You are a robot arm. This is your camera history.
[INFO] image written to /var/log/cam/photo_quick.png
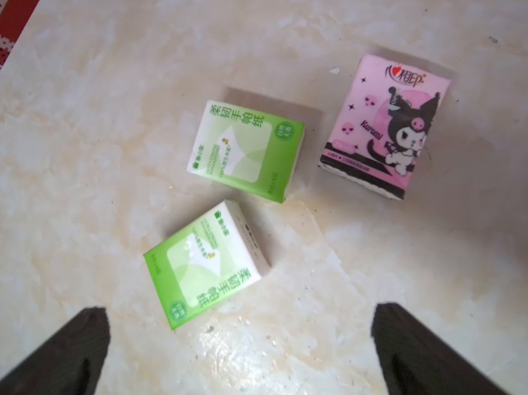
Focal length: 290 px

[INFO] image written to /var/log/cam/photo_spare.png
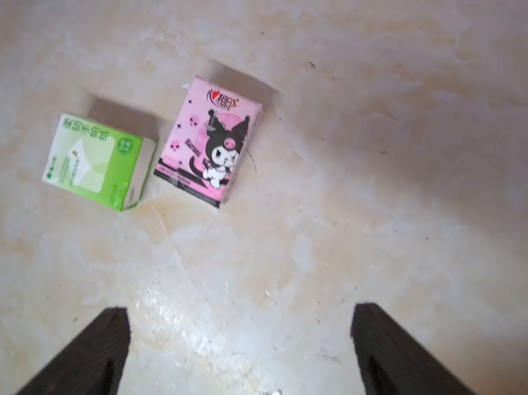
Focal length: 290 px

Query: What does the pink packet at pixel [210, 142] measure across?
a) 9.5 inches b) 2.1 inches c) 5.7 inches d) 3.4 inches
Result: b
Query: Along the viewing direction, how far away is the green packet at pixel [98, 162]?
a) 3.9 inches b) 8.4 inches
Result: b
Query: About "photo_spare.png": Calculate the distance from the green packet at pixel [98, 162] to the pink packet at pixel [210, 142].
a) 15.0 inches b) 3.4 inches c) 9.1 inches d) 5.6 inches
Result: b
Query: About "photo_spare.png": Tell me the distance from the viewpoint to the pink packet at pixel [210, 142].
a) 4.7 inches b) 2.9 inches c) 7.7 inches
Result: c
